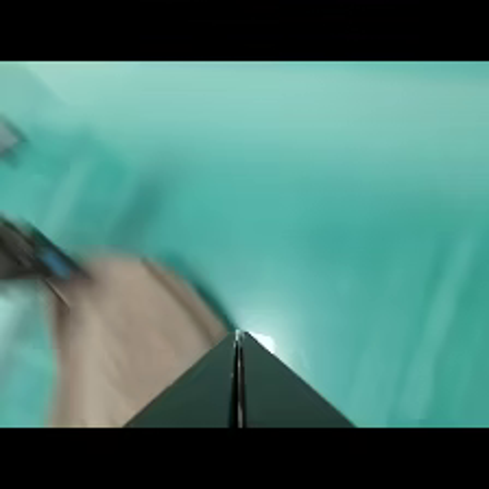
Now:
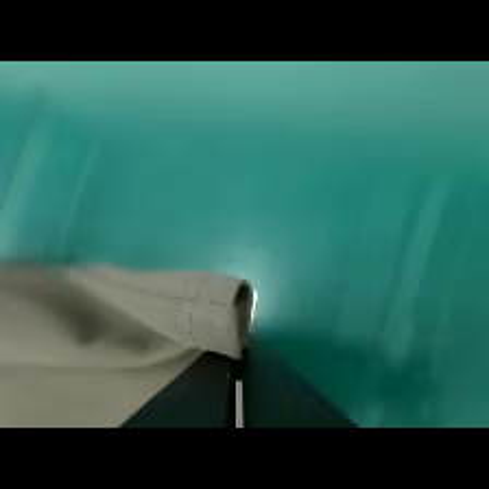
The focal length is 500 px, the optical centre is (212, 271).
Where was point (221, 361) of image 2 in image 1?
on the gripper
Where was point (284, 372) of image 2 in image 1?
on the gripper
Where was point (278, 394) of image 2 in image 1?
on the gripper
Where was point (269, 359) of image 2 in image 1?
on the gripper
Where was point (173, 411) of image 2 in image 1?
on the gripper
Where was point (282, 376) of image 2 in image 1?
on the gripper
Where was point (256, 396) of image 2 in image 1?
on the gripper
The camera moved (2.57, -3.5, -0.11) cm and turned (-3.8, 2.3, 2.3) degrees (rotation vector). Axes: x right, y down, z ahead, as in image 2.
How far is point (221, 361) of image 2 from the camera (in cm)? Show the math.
Same point in image 1: it moves with the camera, so can't triangulate
Depth by eye ≈ 14.0 cm
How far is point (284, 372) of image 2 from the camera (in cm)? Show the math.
Same point in image 1: it moves with the camera, so can't triangulate
Depth by eye ≈ 13.5 cm
